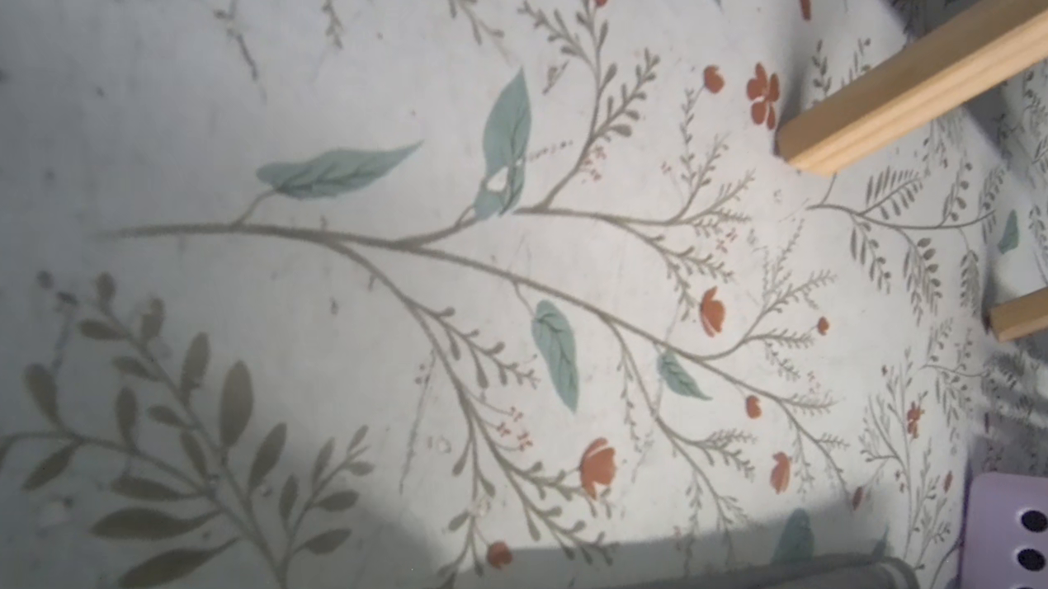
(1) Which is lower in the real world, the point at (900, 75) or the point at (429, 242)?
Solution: The point at (429, 242)
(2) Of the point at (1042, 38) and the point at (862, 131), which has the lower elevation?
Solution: The point at (862, 131)
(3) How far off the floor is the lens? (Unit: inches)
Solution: 3.4 inches
